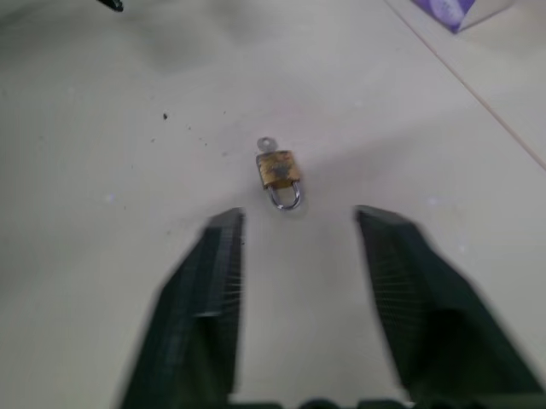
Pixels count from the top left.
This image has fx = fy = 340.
From the viewpoint, the point at <135, 79> is farther than the point at <211, 280> by approximately 17.8 cm.
The depth of the point at <383, 233> is 8.0 cm.
The point at <246, 169> has a depth from the camera of 22.2 cm.
Between the point at <274, 97> and the point at <482, 52>, the lens is nearest to the point at <274, 97>.
In this image, the depth of the point at <279, 113> is roughly 24.6 cm.
